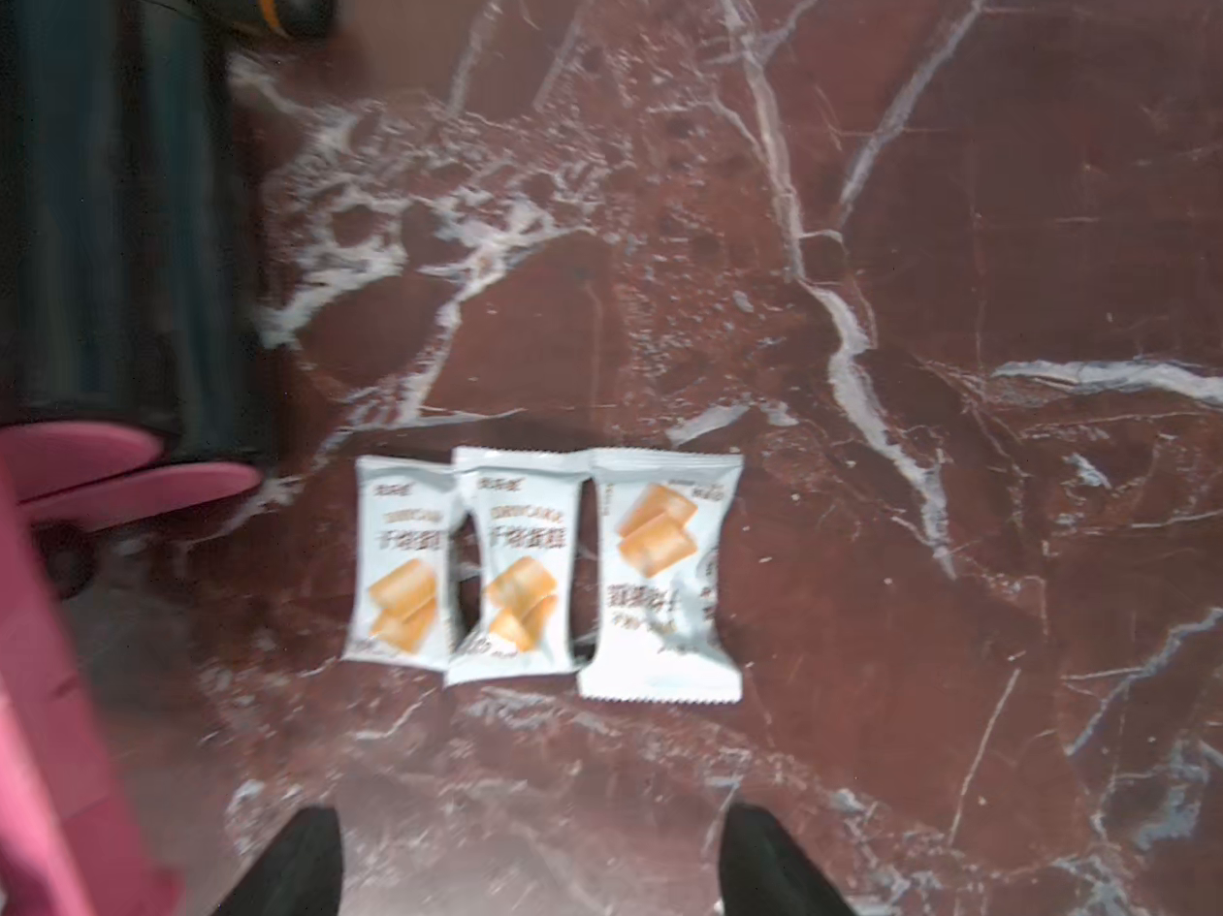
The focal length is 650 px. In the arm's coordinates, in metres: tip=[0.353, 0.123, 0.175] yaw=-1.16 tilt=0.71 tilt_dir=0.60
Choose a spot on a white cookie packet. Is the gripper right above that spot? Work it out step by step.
White cookie packet: at (403, 619)
Going straight down, the gripper lands at: (599, 712)
Offset right in the picture ≈ -0.072 m
Offset up in the picture ≈ 0.032 m
Picture right, in the arm's axes = (cos(yaw), sin(yaw)) = (cos(-1.16), sin(-1.16)) = (0.399, -0.917)
Picture up, in the arm's axes = (-sin(yaw), cos(yaw)) = (0.917, 0.399)
Move = offset right · picture right + offset up · picture up = -0.072 · (0.399, -0.917) + 0.032 · (0.917, 0.399) = (0.001, 0.079) m
New position = tip + move = (0.353, 0.123) + (0.001, 0.079) = (0.354, 0.202) m
Distance to move = √(0.001² + 0.079²) = 0.079 m
Lined up (within 0.02 m)? 0.079 ≥ 0.02, so no
